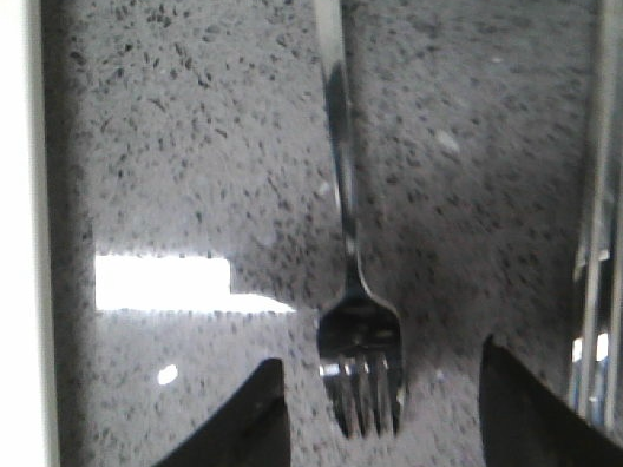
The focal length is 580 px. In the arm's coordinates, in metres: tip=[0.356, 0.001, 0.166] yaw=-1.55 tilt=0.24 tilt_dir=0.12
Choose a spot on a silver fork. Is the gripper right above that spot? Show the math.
Silver fork: at (354, 322)
Going straight down, the gripper lands at: (391, 327)
Offset right in the picture ≈ -0.011 m
Offset up in the picture ≈ 0.001 m
Picture right, in the arm's axes = (cos(yaw), sin(yaw)) = (cos(-1.55), sin(-1.55)) = (0.021, -1.000)
Picture up, in the arm's axes = (-sin(yaw), cos(yaw)) = (1.000, 0.021)
Move = offset right × picture right + offset up × picture up = -0.011 × (0.021, -1.000) + 0.001 × (1.000, 0.021) = (0.001, 0.011) m
New position = tip + move = (0.356, 0.001) + (0.001, 0.011) = (0.357, 0.012) m
Distance to move = √(0.001² + 0.011²) = 0.011 m
Lined up (within 0.02 m)? 0.011 < 0.02, so yes
